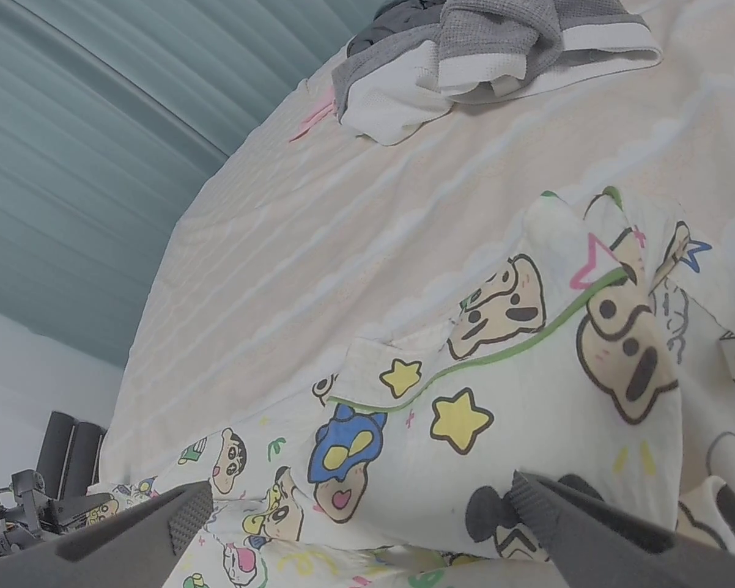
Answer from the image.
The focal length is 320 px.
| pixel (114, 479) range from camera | 40.4 centimetres |
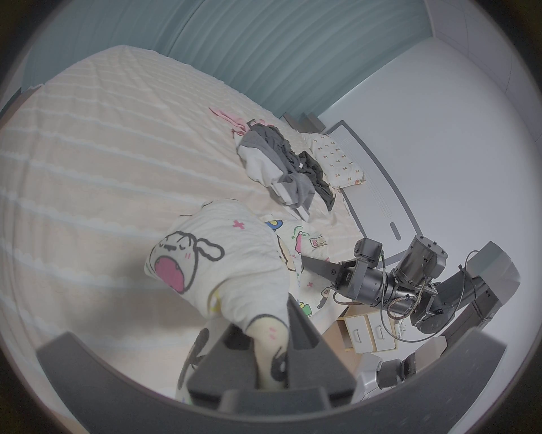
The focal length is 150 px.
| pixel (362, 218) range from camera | 116.5 centimetres |
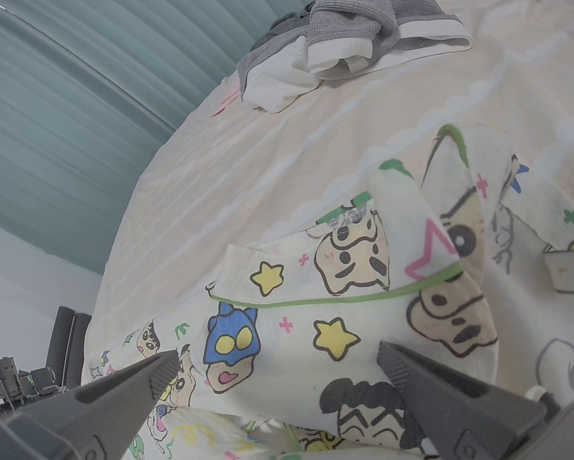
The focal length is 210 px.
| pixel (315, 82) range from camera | 24.4 centimetres |
